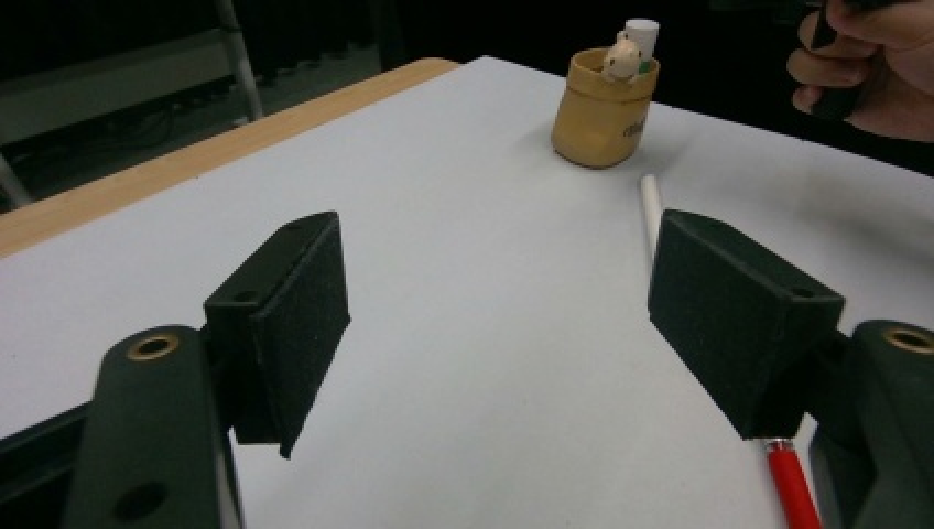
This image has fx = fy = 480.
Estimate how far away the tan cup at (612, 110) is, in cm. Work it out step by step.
Actual size ≈ 6.9 cm
Opposite edges: (563, 97), (644, 119)
Size in pixels = sqrt((644 - 563)^2 + (119 - 97)^2) = 84 px
Distance = focal length * actual size / size in pixels = 480 * 6.9 / 84 = 39.4 cm
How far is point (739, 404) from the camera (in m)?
0.086
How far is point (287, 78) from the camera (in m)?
2.331
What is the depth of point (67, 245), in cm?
32.5
